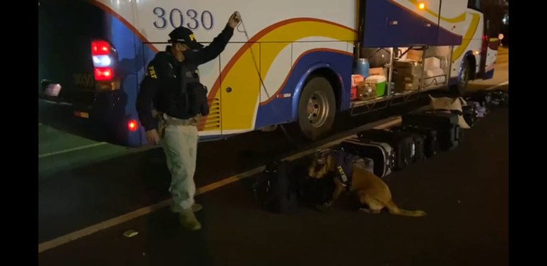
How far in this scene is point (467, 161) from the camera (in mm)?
6840

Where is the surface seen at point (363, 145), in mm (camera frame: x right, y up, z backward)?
(1089, -155, -6078)

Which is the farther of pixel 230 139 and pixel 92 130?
pixel 230 139

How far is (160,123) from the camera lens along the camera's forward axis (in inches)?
175

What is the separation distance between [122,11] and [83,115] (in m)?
1.20

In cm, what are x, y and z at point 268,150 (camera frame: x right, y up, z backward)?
(-7, -25, -737)

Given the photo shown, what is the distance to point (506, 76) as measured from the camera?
18125 millimetres

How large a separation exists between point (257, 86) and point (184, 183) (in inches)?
84.9

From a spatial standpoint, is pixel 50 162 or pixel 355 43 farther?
pixel 355 43

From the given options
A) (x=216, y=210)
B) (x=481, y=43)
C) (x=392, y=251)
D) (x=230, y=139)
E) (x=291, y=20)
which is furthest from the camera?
(x=481, y=43)

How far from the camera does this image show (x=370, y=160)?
5895mm

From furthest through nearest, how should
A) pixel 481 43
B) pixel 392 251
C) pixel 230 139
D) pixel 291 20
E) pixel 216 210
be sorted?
pixel 481 43 → pixel 230 139 → pixel 291 20 → pixel 216 210 → pixel 392 251

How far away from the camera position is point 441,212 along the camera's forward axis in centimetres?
504

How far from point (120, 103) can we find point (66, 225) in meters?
1.31

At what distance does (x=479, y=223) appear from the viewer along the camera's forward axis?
4.78m

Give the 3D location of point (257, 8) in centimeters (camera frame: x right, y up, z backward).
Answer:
(-20, 152, -618)

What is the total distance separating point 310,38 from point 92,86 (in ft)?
10.2

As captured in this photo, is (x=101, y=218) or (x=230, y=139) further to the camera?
(x=230, y=139)

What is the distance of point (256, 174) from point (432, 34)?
576 centimetres

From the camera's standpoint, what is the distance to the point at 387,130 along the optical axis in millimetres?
6750

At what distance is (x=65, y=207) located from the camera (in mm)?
5219

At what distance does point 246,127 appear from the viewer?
250 inches

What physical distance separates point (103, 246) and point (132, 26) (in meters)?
2.18
